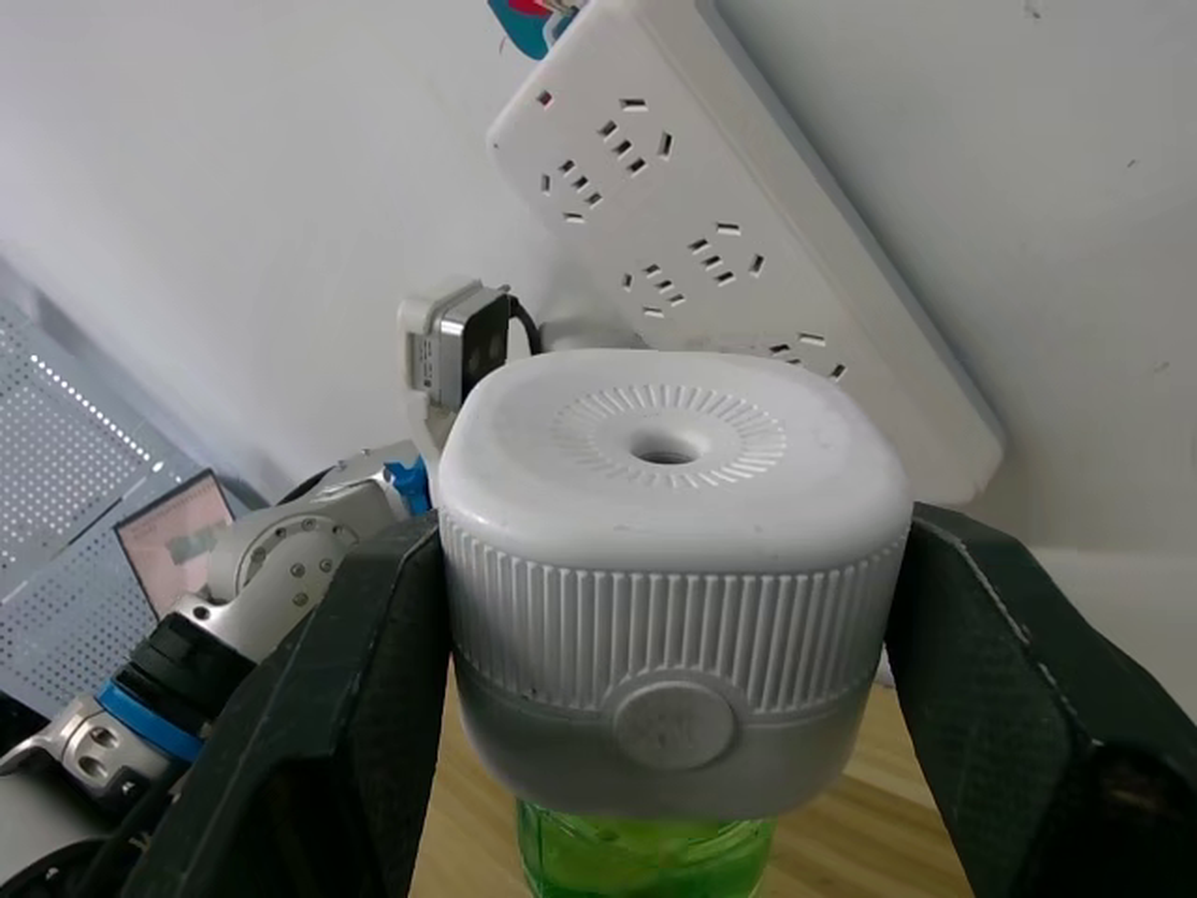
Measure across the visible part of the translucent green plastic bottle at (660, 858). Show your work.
Real size ≈ 3.5 cm
Edges: (521, 848), (764, 866)
Apparent size = √((764 − 521)² + (866 − 848)²) = 244 px
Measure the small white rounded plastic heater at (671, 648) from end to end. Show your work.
Real size ≈ 6.7 cm
Edges: (668, 817), (678, 353)
Apparent size = √((678 − 668)² + (817 − 353)²) = 464 px
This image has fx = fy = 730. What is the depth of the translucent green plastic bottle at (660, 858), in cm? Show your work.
Depth = focal length × real size / apparent size = 730 × 3.5 / 244 = 10.5 cm
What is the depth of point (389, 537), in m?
0.087
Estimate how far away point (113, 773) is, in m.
0.246
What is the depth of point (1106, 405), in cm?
20.9
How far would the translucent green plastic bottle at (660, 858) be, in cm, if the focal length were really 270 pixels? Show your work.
Depth = focal length × real size / apparent size = 270 × 3.5 / 244 = 3.9 cm
